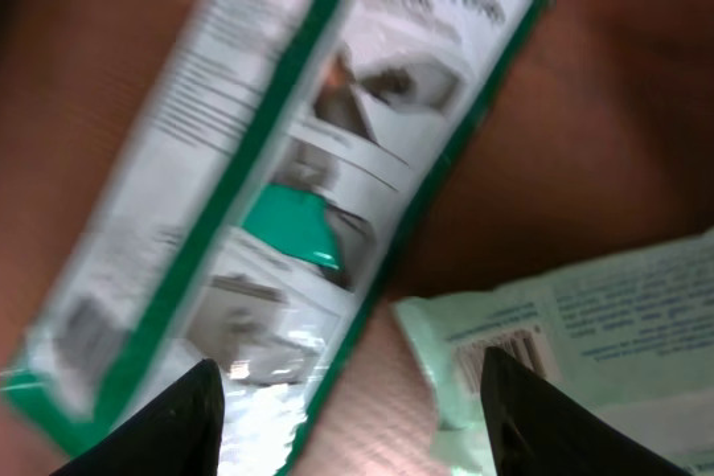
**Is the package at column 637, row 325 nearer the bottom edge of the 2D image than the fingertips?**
no

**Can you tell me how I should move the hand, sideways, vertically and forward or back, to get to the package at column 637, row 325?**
76 millimetres to the right; 5 millimetres up; 18 millimetres forward

